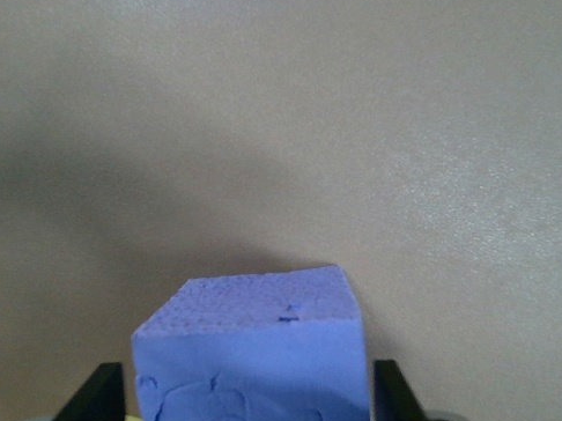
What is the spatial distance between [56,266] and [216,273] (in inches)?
2.49

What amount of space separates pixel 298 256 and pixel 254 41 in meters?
0.082

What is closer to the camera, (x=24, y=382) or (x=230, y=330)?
(x=230, y=330)

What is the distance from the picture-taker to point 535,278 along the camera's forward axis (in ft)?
0.548

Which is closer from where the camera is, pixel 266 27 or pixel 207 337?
pixel 207 337

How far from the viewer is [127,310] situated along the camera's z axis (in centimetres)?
17.4

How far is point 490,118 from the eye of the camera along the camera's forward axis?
16.4 cm

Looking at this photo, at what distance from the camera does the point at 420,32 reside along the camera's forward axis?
163 mm

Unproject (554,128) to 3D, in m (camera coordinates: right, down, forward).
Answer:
(0.101, -0.030, 0.163)

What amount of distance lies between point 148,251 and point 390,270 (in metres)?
0.092

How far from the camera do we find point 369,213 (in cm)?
16.8

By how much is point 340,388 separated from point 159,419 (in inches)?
1.87

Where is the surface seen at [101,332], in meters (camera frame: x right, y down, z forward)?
(-0.071, 0.048, 0.175)

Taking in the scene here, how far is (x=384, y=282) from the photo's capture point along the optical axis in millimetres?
169

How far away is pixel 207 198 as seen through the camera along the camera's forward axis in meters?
0.170

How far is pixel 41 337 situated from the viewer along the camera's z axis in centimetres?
17.6

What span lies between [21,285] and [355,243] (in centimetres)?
13.1

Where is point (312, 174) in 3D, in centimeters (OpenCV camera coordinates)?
(1.2, -1.4, 16.8)

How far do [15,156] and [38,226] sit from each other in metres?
0.028

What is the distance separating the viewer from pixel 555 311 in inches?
6.60

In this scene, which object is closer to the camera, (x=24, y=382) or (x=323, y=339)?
(x=323, y=339)
